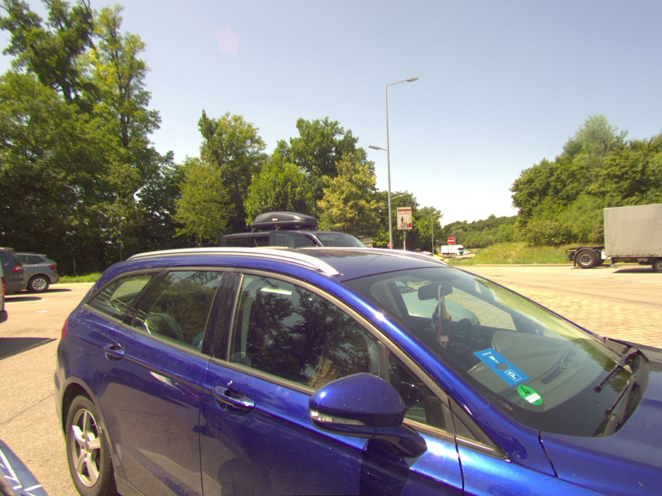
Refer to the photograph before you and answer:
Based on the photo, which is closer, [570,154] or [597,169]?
[597,169]

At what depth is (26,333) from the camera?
777 centimetres

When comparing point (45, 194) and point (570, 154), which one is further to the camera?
point (570, 154)

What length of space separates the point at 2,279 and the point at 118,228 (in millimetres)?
24865

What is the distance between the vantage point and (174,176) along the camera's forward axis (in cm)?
4175

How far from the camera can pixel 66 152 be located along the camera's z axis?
28.8m

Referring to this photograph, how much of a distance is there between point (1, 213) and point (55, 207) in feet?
10.3

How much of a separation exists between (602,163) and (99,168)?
45972mm

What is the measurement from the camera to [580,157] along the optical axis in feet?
143

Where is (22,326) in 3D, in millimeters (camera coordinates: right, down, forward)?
(-6431, 1587, 8542)

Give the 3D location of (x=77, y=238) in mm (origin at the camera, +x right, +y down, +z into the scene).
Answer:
(-17731, -634, 28750)

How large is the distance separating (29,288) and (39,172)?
472 inches

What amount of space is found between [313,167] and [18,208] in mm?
57374

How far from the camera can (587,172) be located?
1907 inches

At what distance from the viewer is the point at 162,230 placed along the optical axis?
37.7 metres

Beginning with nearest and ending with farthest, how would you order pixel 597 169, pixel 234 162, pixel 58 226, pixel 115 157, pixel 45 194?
pixel 58 226 < pixel 45 194 < pixel 115 157 < pixel 597 169 < pixel 234 162

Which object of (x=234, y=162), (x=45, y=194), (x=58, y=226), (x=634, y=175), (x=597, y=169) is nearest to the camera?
(x=58, y=226)

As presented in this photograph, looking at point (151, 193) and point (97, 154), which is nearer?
point (97, 154)

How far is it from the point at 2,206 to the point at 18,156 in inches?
185

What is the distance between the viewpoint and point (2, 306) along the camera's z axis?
23.3 ft

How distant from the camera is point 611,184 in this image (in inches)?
1459

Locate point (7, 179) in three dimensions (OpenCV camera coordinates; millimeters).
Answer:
(-19996, -4101, 25291)

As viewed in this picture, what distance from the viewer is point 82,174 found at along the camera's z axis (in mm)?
25313
